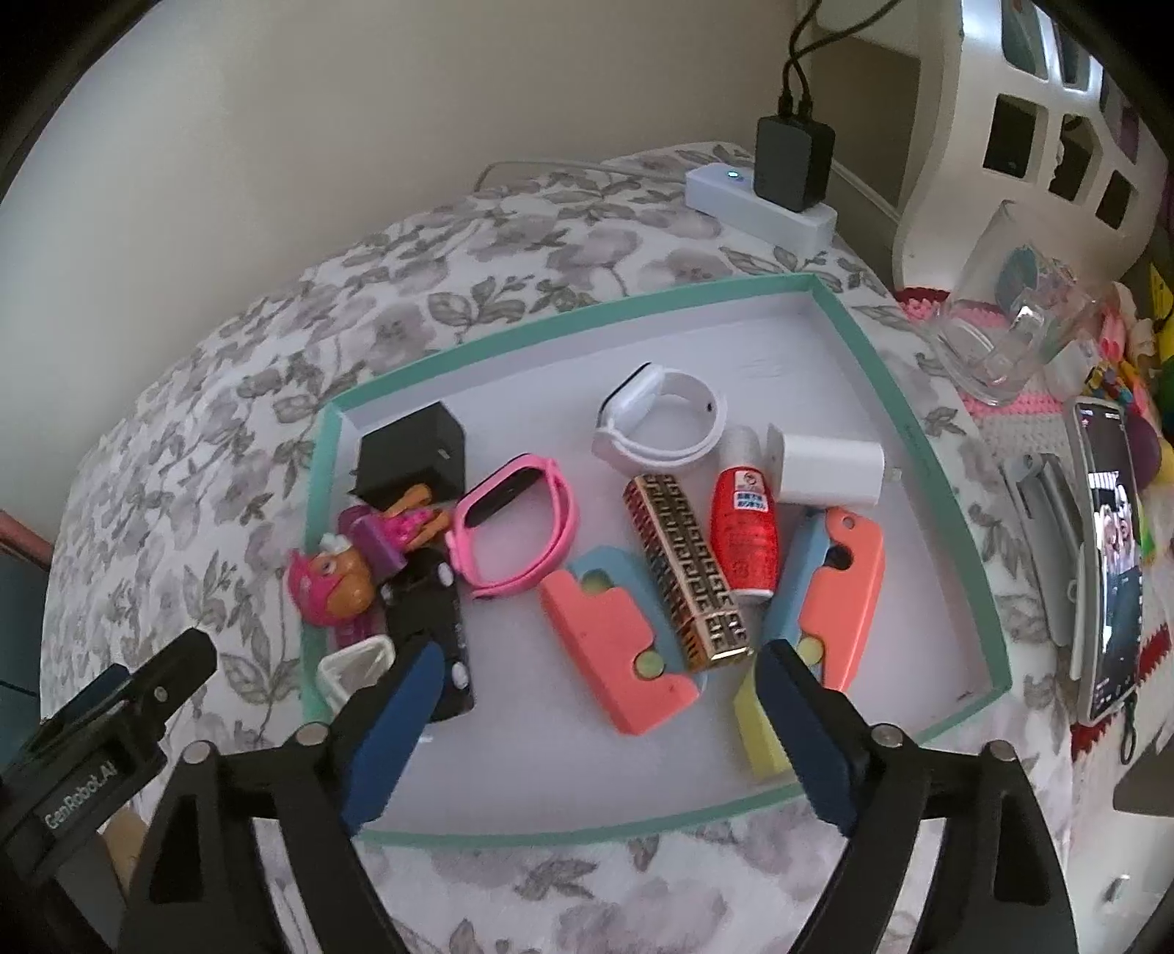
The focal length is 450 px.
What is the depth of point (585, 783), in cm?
15.7
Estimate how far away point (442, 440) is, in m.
0.200
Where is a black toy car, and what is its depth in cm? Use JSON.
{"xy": [422, 601], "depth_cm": 17.2}
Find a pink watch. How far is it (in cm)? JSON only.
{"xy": [523, 472], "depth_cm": 19.4}
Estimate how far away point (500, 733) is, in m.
0.170
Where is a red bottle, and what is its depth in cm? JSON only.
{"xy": [743, 534], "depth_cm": 16.4}
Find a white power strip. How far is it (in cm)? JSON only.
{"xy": [719, 190], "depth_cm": 26.0}
